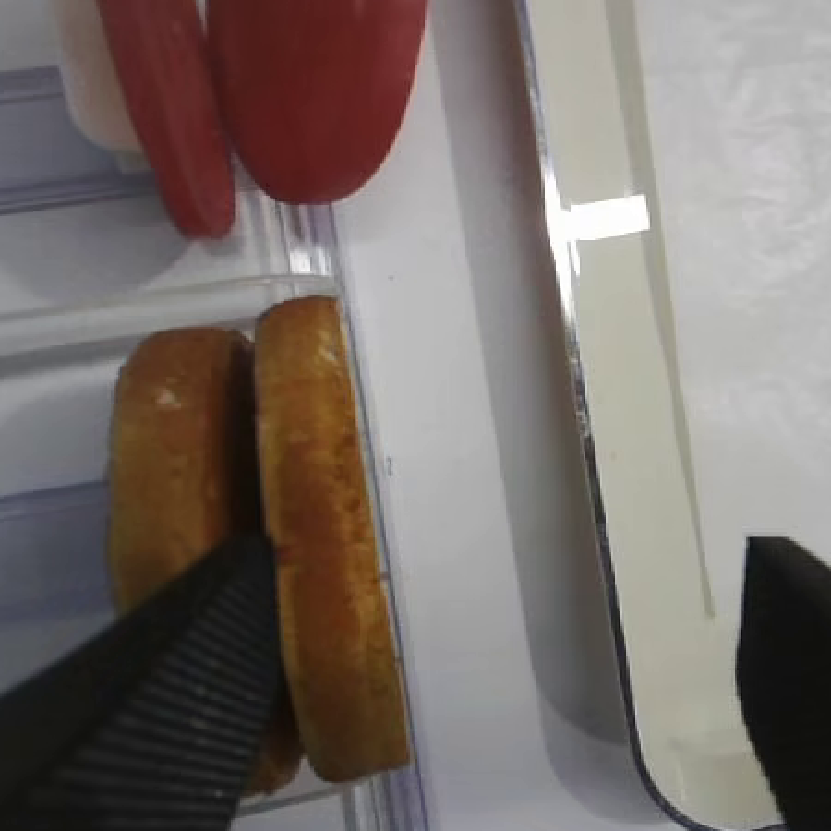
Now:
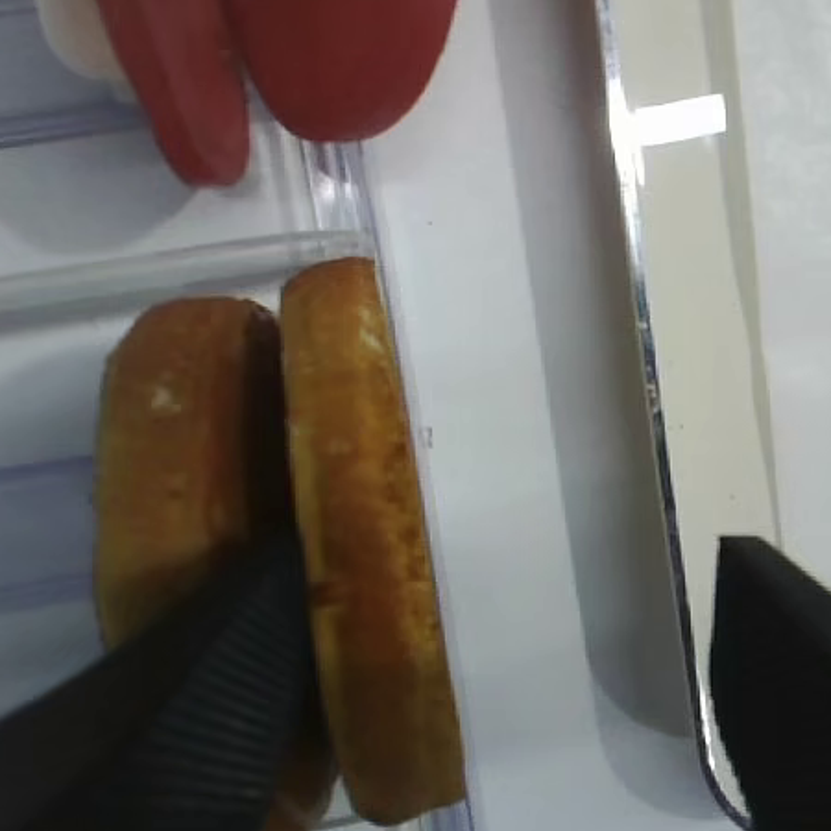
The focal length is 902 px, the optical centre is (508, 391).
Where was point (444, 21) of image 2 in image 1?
[399, 105]
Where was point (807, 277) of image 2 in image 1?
[718, 324]
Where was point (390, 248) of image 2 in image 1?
[355, 297]
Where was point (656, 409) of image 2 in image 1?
[586, 433]
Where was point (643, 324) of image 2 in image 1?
[574, 359]
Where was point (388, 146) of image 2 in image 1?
[354, 211]
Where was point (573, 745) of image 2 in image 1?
[521, 749]
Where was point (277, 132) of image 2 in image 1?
[259, 200]
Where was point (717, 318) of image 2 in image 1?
[641, 359]
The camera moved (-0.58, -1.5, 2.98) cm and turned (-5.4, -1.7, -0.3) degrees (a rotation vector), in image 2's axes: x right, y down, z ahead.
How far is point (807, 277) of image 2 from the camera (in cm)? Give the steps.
Match in image 1: (718, 324)
Lens distortion: small
With the camera's turn undone = (718, 324) rotated by (5.4, 1.7, 0.3) degrees = (750, 238)
Disparity in x = 750 − 807 = -57 px
Pixels from centre = 750 − 508 = 242 px
Depth = (focal length × move right − pixels from centre × move ahead) / disparity = (902 × (-0.58) − 242 × 2.98) / (-57) = (-523.16 − 721.16) / (-57) = -1244.32 / (-57) = 21.8 cm
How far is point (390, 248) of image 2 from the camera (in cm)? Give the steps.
Match in image 1: (355, 297)
Lens distortion: small
With the camera's turn undone = (355, 297) rotated by (5.4, 1.7, 0.3) degrees = (381, 210)
Disparity in y = 210 − 248 = -38 px
Pixels from centre = 210 − 391 = -181 px
Depth = (focal length × move down − pixels from centre × move ahead) / disparity = (902 × (-1.5) − (-181) × 2.98) / (-38) = (-1353 − (-539.38)) / (-38) = -813.62 / (-38) = 21.4 cm
